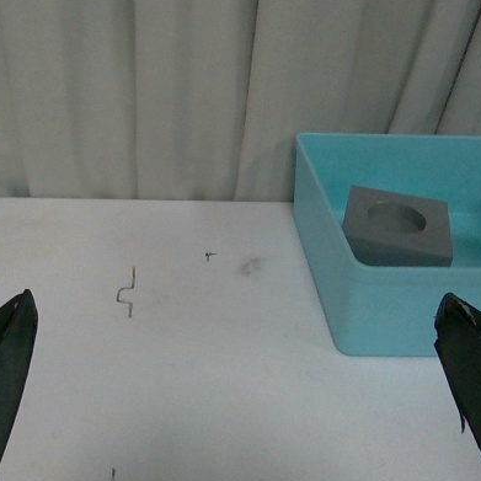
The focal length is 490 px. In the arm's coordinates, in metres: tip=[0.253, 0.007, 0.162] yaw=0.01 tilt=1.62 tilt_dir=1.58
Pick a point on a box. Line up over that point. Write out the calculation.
Box: pixel (379, 313)
Spot straight below the gripper: below the image
Error right in the image ≈ 0.150 m
Error up in the image ≈ 0.209 m
Image right, in the arm's axes = (cos(yaw), sin(yaw)) = (cos(0.01), sin(0.01)) = (1.000, 0.010)
Image up, in the arm's axes = (-sin(yaw), cos(yaw)) = (-0.010, 1.000)
Move = error right × image right + error up × image up = 0.150 × (1.000, 0.010) + 0.209 × (-0.010, 1.000) = (0.148, 0.210) m
New position = tip + move = (0.253, 0.007) + (0.148, 0.210) = (0.401, 0.217) m
Length of the move = √(0.148² + 0.210²) = 0.257 m
Lined up already (within 0.02 m)? 0.257 ≥ 0.02, so no
